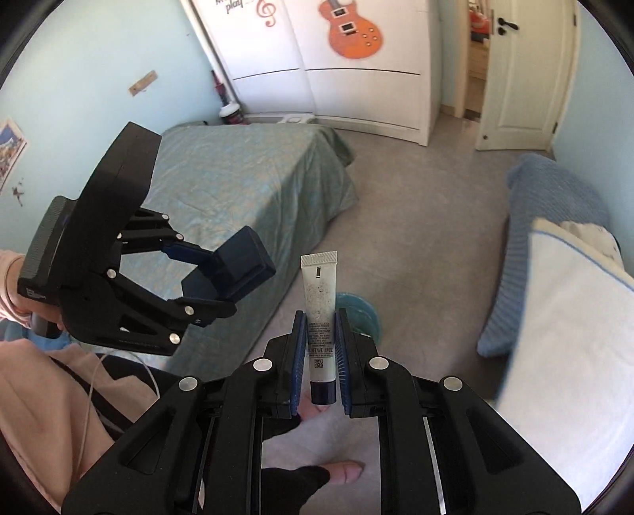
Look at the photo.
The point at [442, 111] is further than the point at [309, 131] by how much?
Something like 0.621 m.

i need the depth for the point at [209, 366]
Approximately 0.737 m.

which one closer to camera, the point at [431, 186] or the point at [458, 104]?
That's the point at [431, 186].

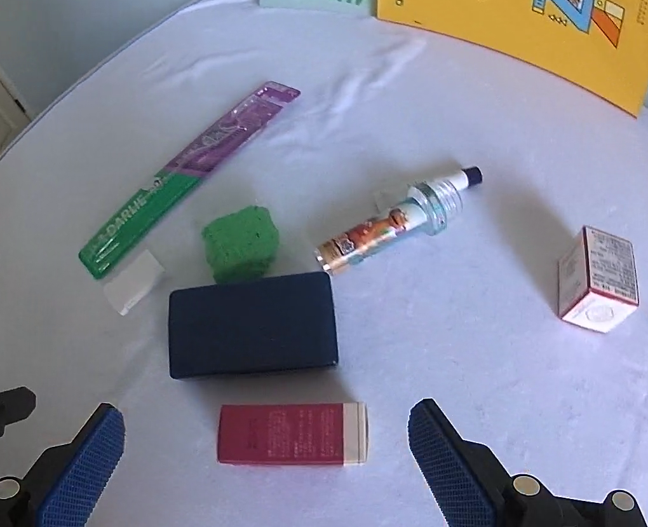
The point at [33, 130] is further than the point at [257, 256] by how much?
Something like 0.161 m.

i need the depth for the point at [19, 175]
Approximately 0.338 m.

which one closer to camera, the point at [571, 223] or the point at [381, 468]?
That's the point at [381, 468].

